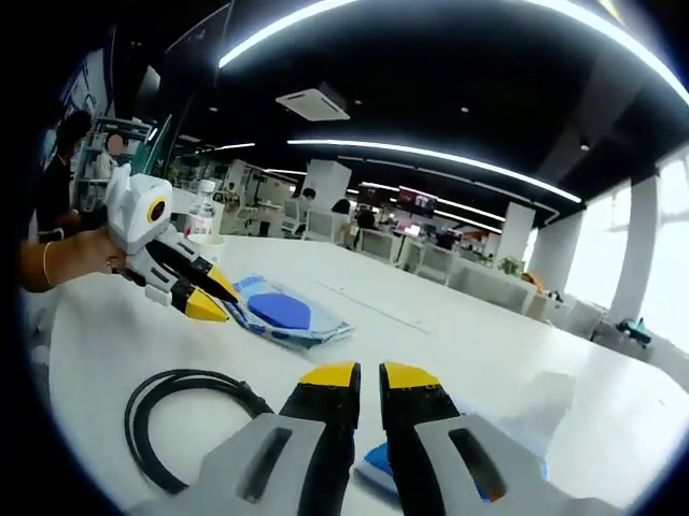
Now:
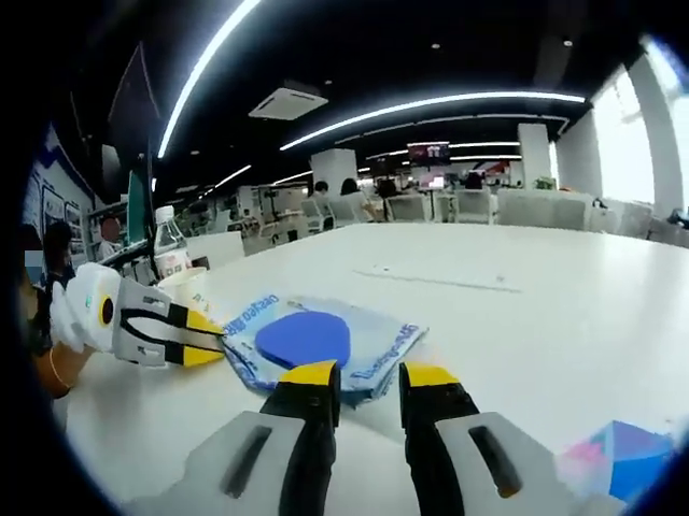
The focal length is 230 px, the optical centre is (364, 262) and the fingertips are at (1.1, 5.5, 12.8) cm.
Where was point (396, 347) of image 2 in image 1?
[337, 329]
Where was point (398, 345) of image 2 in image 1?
[338, 328]
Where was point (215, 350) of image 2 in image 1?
[220, 299]
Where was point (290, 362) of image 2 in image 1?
[273, 319]
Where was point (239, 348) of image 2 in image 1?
[238, 302]
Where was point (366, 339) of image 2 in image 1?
[321, 321]
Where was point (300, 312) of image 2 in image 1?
[280, 294]
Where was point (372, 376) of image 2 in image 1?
[323, 334]
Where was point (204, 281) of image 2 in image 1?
[221, 250]
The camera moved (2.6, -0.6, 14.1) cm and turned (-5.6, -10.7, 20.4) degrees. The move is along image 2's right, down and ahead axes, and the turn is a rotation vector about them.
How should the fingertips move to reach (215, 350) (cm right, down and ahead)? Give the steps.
Same point in image 1: (220, 299)
Lens distortion: too large to triangulate
Depth by eye ≈ 19.7 cm
Right of the camera ≈ -16.1 cm
Down from the camera ≈ 9.6 cm
From the fingertips = (right, down, depth) - fingertips = (-16.1, 9.6, 19.7) - (1.1, 5.5, 12.8) = (-17.2, 4.1, 6.9) cm
Would the fingertips close on that exact spot? no
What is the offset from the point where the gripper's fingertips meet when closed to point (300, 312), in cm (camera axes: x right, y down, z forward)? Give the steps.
Same point in image 1: (280, 294)
Lens distortion: small
Without the rotation = (280, 294) rotated by (5.6, 10.7, -20.4) degrees = (337, 289)
Shift in x = 337 - 300 = 37 px
Pixels from centre = 337 - 364 = -27 px
Depth = (focal length × move right - pixels from centre × move ahead) / shift = (230 × 2.6 - (-27) × 14.1) / 37 = (598 - (-380.7)) / 37 = 978.7 / 37 = 26.5 cm
Right of the camera ≈ -7.7 cm
Down from the camera ≈ 6.0 cm
From the fingertips = (right, down, depth) - fingertips = (-7.7, 6.0, 26.5) - (1.1, 5.5, 12.8) = (-8.8, 0.5, 13.7) cm
Would the fingertips close on that exact spot? no
